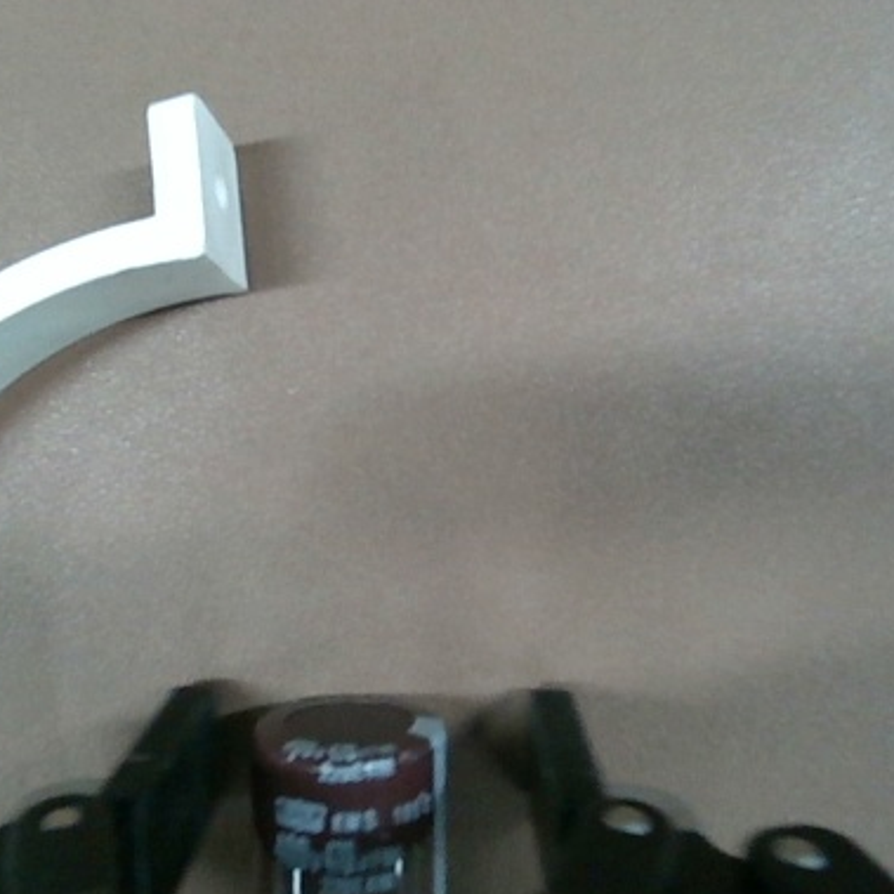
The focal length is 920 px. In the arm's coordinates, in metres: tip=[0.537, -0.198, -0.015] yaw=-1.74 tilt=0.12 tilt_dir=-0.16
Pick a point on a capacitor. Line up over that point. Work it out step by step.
Capacitor: at (352, 822)
Where the gripper would land: (367, 766)
Error right in the image ≈ 0.001 m
Error up in the image ≈ 0.005 m (measured parallel to the ground, though from here the point appears below the landing spot)
Image right, in the arm's axes = (cos(yaw), sin(yaw)) = (cos(-1.74), sin(-1.74)) = (-0.168, -0.986)
Image up, in the arm's axes = (-sin(yaw), cos(yaw)) = (0.986, -0.168)
Move = error right * image right + error up * image up = 0.001 * (-0.168, -0.986) + 0.005 * (0.986, -0.168) = (0.005, -0.002) m
New position = tip + move = (0.537, -0.198) + (0.005, -0.002) = (0.542, -0.200) m
Distance to move = sqrt(0.005^2 + (-0.002)^2) = 0.005 m
Lined up before moving (within 0.02 m)? 0.005 < 0.02, so yes
